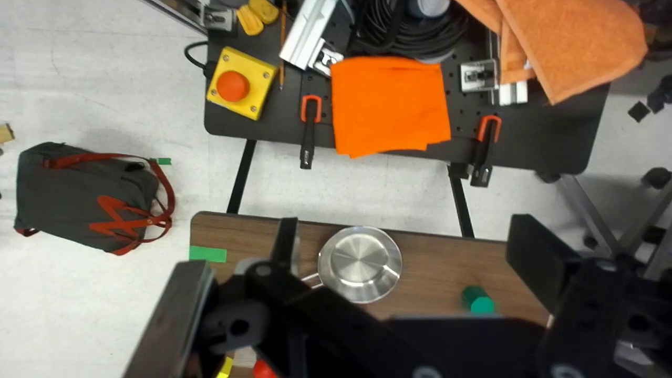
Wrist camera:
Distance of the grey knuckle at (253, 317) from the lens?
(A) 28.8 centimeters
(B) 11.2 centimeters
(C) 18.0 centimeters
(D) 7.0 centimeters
(B)
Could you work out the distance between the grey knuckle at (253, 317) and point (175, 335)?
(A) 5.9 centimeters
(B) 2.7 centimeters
(B)
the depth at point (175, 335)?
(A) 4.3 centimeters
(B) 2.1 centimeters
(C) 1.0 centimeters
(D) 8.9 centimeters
(D)
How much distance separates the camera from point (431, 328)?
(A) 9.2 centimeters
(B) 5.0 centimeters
(A)
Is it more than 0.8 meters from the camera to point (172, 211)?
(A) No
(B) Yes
(B)
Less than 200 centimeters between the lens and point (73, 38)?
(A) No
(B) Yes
(B)
